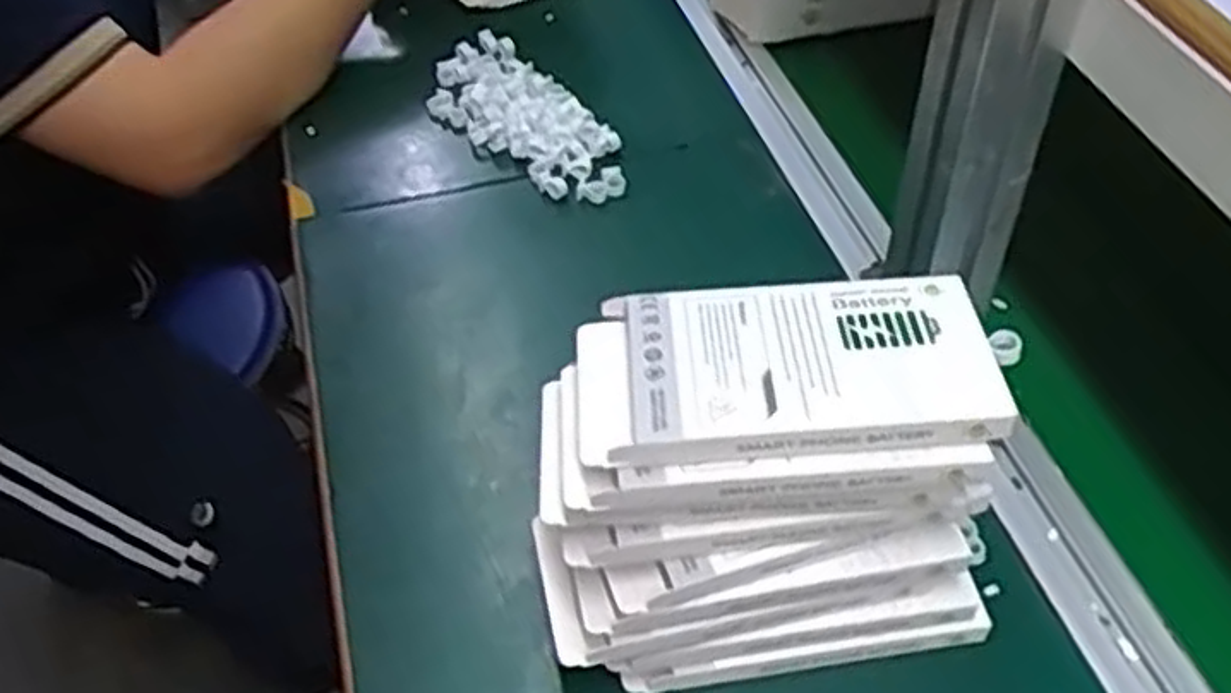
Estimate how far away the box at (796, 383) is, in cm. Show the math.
Endpoints: (578, 388), (995, 357)
Actual size ≈ 15.7 cm
Apparent size = √((995 − 578)² + (388 − 357)²) = 418 px
Focal length ≈ 1090 px
Distance = focal length × actual size ÷ apparent size = 1090 × 15.7 ÷ 418 = 40.9 cm
